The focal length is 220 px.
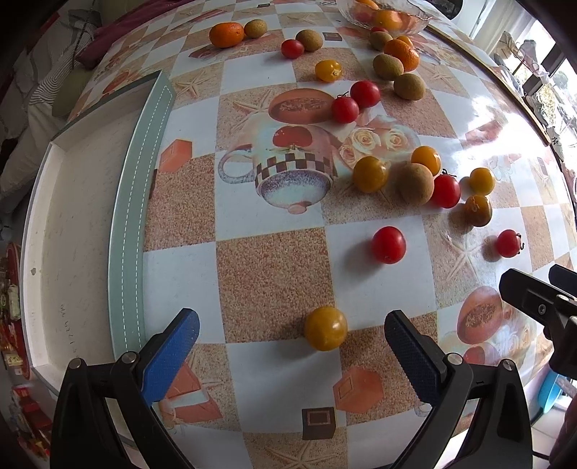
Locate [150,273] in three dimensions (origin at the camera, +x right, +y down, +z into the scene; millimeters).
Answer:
(-95, 18, 129)

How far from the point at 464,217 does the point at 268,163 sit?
0.144 m

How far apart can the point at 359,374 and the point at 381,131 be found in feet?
0.533

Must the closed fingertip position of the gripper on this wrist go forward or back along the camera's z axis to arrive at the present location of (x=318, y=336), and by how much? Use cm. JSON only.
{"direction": "back", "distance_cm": 2.9}

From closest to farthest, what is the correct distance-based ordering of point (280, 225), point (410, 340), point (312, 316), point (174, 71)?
point (410, 340)
point (312, 316)
point (280, 225)
point (174, 71)

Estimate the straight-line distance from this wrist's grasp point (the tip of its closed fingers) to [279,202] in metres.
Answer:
0.061

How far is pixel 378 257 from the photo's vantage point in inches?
4.41

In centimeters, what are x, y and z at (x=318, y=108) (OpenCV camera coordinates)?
(2.1, -10.3, 14.2)

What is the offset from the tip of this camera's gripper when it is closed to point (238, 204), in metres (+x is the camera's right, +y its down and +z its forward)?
(-0.032, -0.060, 0.002)

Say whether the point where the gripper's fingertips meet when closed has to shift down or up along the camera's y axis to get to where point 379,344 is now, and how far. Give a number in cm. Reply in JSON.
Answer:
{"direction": "down", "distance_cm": 2.3}

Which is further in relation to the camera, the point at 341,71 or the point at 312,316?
the point at 341,71

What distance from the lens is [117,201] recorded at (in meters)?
0.098

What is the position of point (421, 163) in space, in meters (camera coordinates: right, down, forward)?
(0.083, -0.052, 0.116)

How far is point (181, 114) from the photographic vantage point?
150mm

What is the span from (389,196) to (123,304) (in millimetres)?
175

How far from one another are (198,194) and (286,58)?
0.510ft

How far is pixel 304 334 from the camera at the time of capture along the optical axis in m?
0.118

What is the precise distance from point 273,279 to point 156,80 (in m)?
0.181

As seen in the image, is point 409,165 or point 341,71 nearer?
point 409,165

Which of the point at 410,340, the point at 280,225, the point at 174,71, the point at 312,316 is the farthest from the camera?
the point at 174,71

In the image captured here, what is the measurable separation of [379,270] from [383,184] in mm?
50

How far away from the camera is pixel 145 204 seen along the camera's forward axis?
12.8 centimetres

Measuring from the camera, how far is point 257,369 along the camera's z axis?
0.379ft

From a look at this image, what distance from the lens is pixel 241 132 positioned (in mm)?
142

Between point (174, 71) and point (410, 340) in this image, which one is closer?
point (410, 340)

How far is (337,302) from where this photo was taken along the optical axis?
12.0 centimetres

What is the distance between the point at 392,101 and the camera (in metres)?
0.142
